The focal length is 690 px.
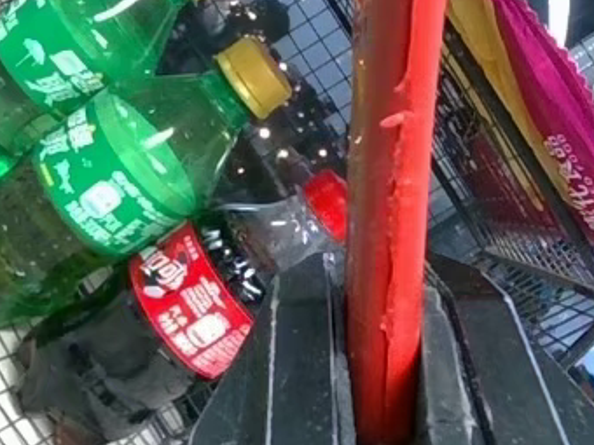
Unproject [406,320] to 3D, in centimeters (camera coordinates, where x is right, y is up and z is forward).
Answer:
(1.1, -0.9, 6.7)

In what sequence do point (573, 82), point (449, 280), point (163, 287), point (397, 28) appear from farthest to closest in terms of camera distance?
1. point (163, 287)
2. point (573, 82)
3. point (449, 280)
4. point (397, 28)

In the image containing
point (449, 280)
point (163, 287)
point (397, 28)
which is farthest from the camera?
point (163, 287)

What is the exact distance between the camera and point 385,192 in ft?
0.202

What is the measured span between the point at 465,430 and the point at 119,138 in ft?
0.711

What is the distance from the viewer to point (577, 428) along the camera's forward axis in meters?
0.065

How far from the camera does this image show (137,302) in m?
0.273

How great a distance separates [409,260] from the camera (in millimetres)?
64

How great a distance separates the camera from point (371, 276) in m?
0.065

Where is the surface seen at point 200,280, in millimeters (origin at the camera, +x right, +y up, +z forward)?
(-37, -22, 264)

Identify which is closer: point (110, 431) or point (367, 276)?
point (367, 276)

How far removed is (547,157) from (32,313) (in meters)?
0.220

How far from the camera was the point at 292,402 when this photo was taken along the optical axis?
66 mm

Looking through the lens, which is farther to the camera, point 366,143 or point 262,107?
point 262,107

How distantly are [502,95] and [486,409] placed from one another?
4.70 inches

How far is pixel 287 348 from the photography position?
0.238ft

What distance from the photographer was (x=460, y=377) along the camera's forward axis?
0.230ft

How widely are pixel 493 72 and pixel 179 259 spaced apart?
14.8 centimetres

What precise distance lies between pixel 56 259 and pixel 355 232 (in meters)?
0.233

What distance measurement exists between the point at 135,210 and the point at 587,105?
6.72 inches

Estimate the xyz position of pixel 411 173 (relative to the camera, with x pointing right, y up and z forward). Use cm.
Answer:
(1.0, 0.4, 6.1)

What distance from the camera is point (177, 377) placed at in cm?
27.5

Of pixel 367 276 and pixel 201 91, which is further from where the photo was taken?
pixel 201 91
